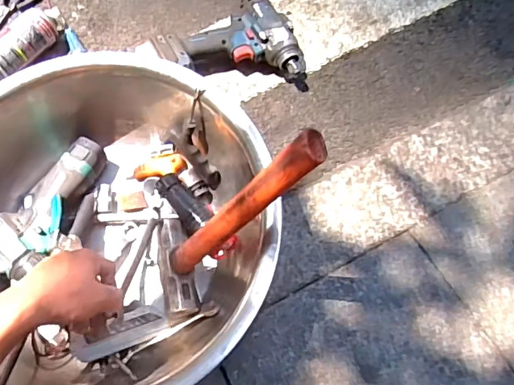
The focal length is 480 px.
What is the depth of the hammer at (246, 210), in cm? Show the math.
Opposite edges: (173, 274), (323, 136)
True size parallel to the image plane: about 21.3 cm
Size in pixels = sqrt((323 - 173)^2 + (274 - 136)^2) = 204 px
Depth = focal length * true size / size in pixels = 480 * 21.3 / 204 = 50.1 cm
